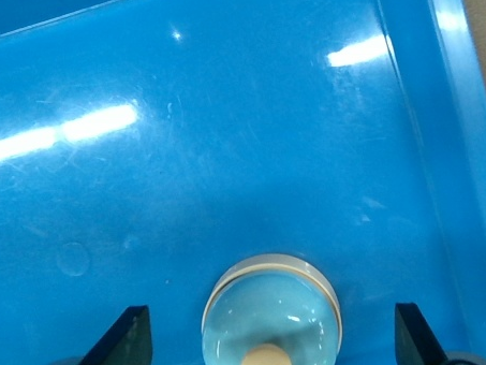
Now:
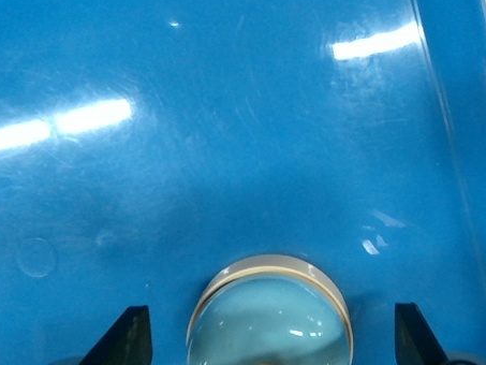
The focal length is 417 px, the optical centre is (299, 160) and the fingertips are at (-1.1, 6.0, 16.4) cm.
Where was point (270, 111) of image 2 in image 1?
[269, 131]
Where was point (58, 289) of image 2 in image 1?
[93, 285]
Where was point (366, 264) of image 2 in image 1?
[353, 259]
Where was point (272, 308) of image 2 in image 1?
[273, 298]
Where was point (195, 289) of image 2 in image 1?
[209, 283]
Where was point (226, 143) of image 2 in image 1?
[233, 160]
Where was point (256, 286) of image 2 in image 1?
[259, 280]
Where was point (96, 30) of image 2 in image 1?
[118, 66]
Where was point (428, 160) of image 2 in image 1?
[401, 160]
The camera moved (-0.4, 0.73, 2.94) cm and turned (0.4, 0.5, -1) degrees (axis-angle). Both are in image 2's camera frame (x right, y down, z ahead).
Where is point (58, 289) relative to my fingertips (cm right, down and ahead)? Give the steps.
Match in image 1: (93, 285)
Lens distortion: small
Without the rotation = (93, 285) rotated by (-0.4, -0.5, 1) degrees = (86, 285)
Disparity in x = 86 − 58 = 28 px
Pixels from centre = 86 − 299 = -213 px
Depth = (focal length × move right − pixels from centre × move ahead) / disparity = (417 × (-0.4) − (-213) × 2.94) / 28 = (-166.8 − (-626.22)) / 28 = 459.42 / 28 = 16.4 cm
Right of the camera = (x − centre x) × depth / focal length = (58 − 299) × 16.4 / 417 = -9.5 cm
Down from the camera = (y − centre y) × depth / focal length = (289 − 160) × 16.4 / 417 = 5.1 cm
From the fingertips = (right, down, depth) − fingertips = (-9.5, 5.1, 16.4) − (-1.1, 6.0, 16.4) = (-8.4, -0.9, 0.0) cm
Between the fingers? no
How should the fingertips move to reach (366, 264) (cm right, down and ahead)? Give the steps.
Match in image 1: (353, 259)
Lens distortion: small
Without the rotation = (353, 259) rotated by (-0.4, -0.5, 1) degrees = (348, 263)
Disparity in x = 348 − 366 = -18 px
Pixels from centre = 348 − 299 = 49 px
Depth = (focal length × move right − pixels from centre × move ahead) / disparity = (417 × (-0.4) − 49 × 2.94) / (-18) = (-166.8 − 144.06) / (-18) = -310.86 / (-18) = 17.3 cm
Right of the camera = (x − centre x) × depth / focal length = (366 − 299) × 17.3 / 417 = 2.8 cm
Down from the camera = (y − centre y) × depth / focal length = (264 − 160) × 17.3 / 417 = 4.3 cm
From the fingertips = (right, down, depth) − fingertips = (2.8, 4.3, 17.3) − (-1.1, 6.0, 16.4) = (3.9, -1.7, 0.9) cm
Between the fingers? maybe
